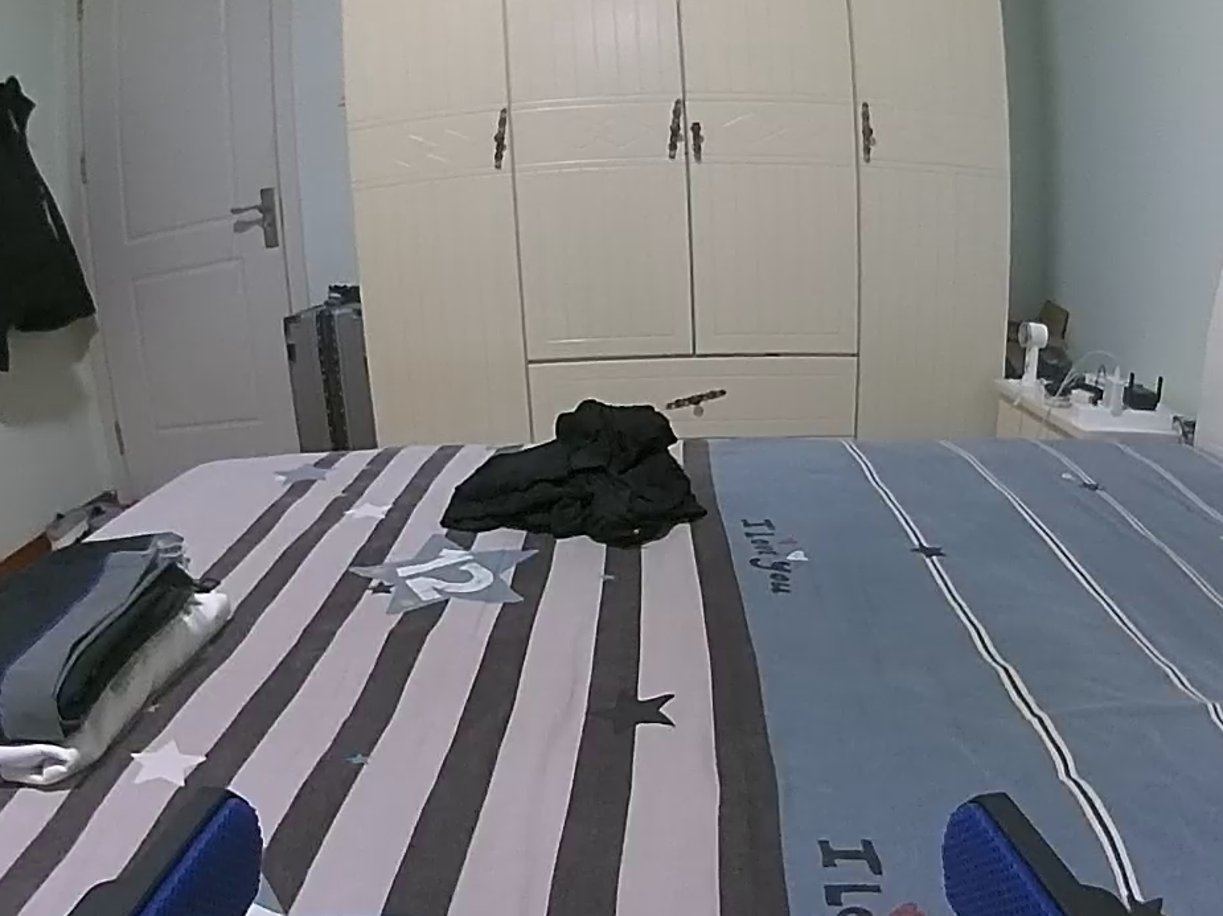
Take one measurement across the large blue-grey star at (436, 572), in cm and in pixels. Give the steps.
True span: about 16.8 cm
Edge pixels: (369, 579), (516, 564)
Span in pixels = sqrt((516 - 369)^2 + (579 - 564)^2) = 148 px
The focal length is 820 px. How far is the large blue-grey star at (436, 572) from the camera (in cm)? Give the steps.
Depth = focal length * true span / span in pixels = 820 * 16.8 / 148 = 93.1 cm
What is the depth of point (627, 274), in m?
1.769
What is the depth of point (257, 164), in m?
2.155
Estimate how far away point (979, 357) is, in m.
1.789
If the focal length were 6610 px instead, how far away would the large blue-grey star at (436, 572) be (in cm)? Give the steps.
Depth = focal length * true span / span in pixels = 6610 * 16.8 / 148 = 750.3 cm
